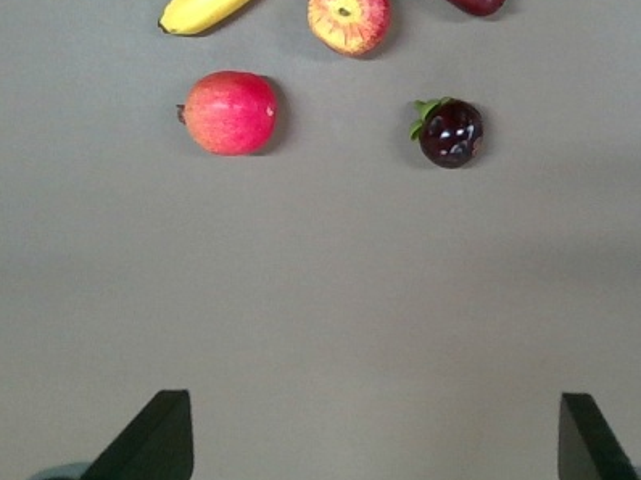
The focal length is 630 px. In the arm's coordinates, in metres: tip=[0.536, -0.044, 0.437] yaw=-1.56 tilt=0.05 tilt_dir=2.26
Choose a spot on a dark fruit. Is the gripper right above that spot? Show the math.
Dark fruit: pixel (450, 126)
Going straight down, the gripper lands at: (420, 199)
Offset right in the image: about 0.029 m
Offset up in the image: about 0.071 m
Image right, in the arm's axes = (cos(yaw), sin(yaw)) = (cos(-1.56), sin(-1.56)) = (0.011, -1.000)
Image up, in the arm's axes = (-sin(yaw), cos(yaw)) = (1.000, 0.011)
Move = offset right * image right + offset up * image up = 0.029 * (0.011, -1.000) + 0.071 * (1.000, 0.011) = (0.071, -0.028) m
New position = tip + move = (0.536, -0.044) + (0.071, -0.028) = (0.607, -0.072) m
Distance to move = sqrt(0.071^2 + (-0.028)^2) = 0.076 m
Lined up (within 0.02 m)? 0.076 >= 0.02, so no
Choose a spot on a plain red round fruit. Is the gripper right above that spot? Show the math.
Plain red round fruit: pixel (227, 113)
Going straight down, the gripper lands at: (420, 199)
Offset right in the image: about -0.160 m
Offset up in the image: about 0.086 m
Image right, in the arm's axes = (cos(yaw), sin(yaw)) = (cos(-1.56), sin(-1.56)) = (0.011, -1.000)
Image up, in the arm's axes = (-sin(yaw), cos(yaw)) = (1.000, 0.011)
Move = offset right * image right + offset up * image up = -0.160 * (0.011, -1.000) + 0.086 * (1.000, 0.011) = (0.084, 0.161) m
New position = tip + move = (0.536, -0.044) + (0.084, 0.161) = (0.620, 0.117) m
Distance to move = sqrt(0.084^2 + 0.161^2) = 0.182 m
Lined up (within 0.02 m)? 0.182 >= 0.02, so no
